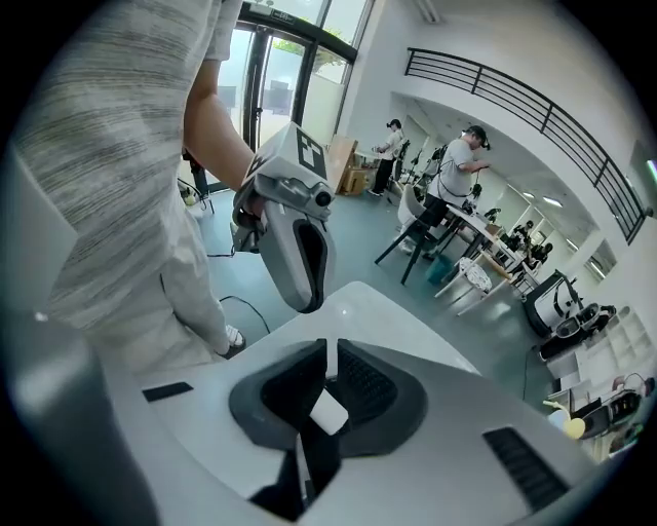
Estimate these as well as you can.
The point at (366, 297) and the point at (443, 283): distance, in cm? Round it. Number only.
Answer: 186
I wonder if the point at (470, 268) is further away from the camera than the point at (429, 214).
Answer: No
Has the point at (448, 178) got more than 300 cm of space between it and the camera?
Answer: No
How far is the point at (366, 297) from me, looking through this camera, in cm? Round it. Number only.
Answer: 37
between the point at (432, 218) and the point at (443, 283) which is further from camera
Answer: point at (443, 283)
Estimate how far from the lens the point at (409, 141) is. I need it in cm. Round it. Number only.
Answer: 254
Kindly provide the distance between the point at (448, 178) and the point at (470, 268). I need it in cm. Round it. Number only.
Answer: 92
